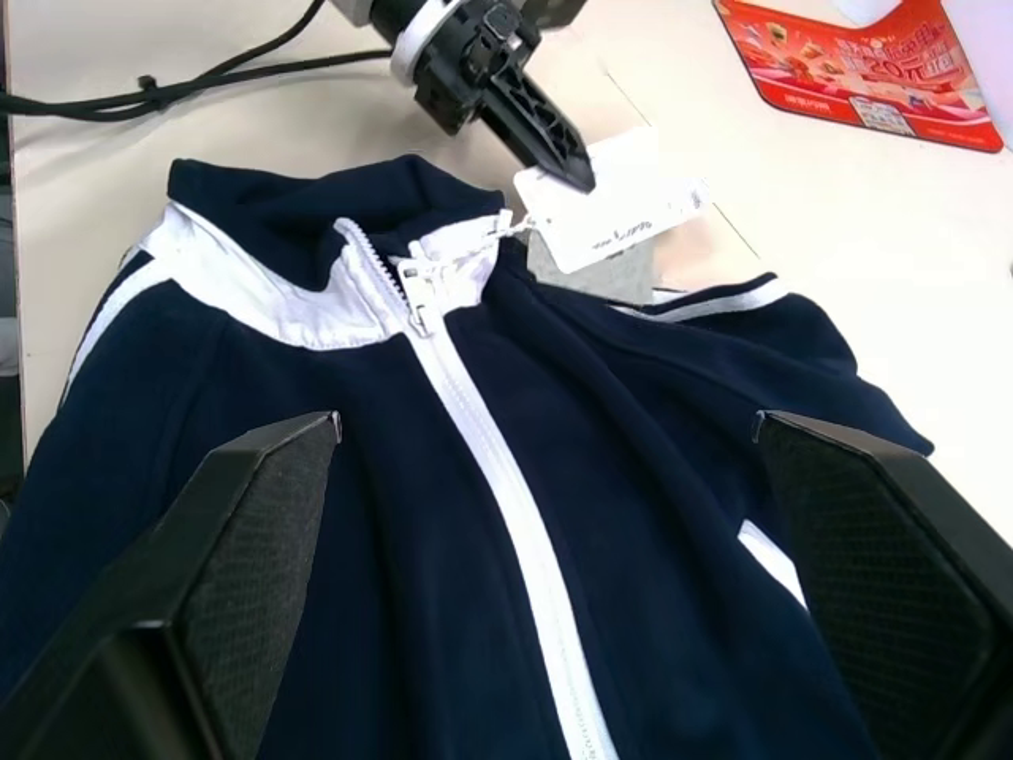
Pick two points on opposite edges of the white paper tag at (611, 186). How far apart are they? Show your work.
Actual size ≈ 5.5 cm
Opposite edges: (593, 145), (636, 244)
Apparent size = √((636 − 593)² + (244 − 145)²) = 108 px
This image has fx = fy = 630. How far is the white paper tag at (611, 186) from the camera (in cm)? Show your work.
Depth = focal length × actual size / apparent size = 630 × 5.5 / 108 = 32.1 cm
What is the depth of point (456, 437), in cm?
22.6
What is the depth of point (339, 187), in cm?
29.9
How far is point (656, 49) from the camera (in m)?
0.525
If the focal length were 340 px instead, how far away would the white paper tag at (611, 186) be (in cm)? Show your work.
Depth = focal length × actual size / apparent size = 340 × 5.5 / 108 = 17.3 cm
